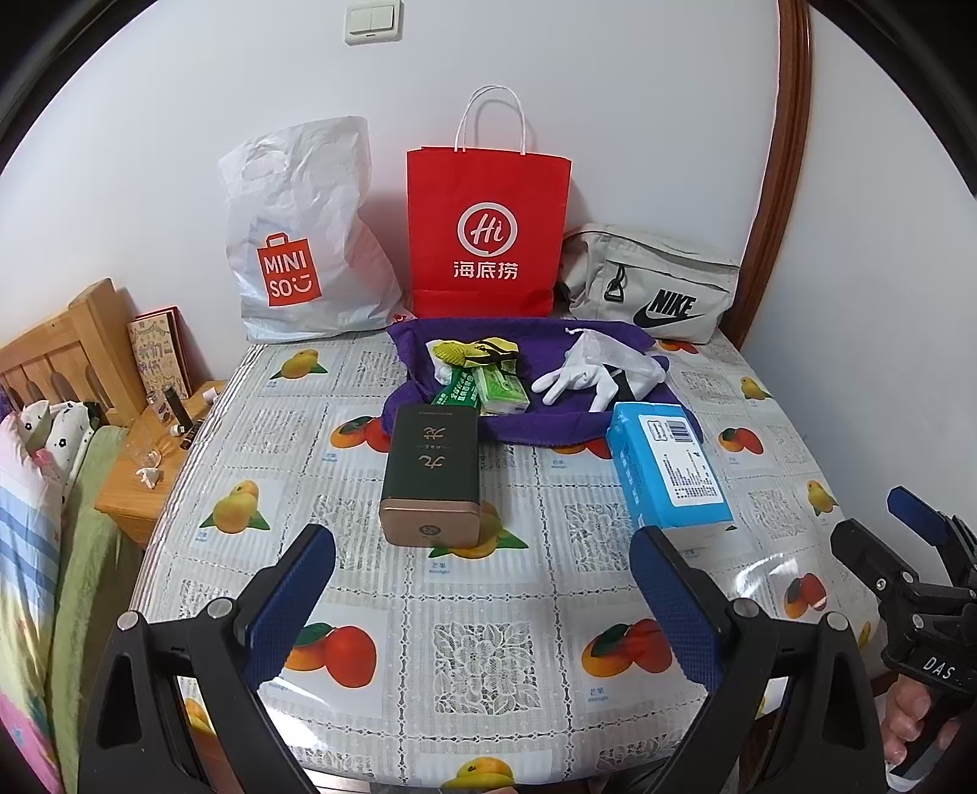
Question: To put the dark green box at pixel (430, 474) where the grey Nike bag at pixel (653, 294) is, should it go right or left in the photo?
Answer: right

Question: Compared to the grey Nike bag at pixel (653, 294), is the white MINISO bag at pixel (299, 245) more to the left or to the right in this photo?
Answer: left

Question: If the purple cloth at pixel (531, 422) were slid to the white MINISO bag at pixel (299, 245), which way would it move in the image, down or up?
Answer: up

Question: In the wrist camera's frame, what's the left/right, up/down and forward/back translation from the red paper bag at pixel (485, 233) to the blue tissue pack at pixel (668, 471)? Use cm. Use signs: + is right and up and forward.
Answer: (17.1, -32.0, -17.0)

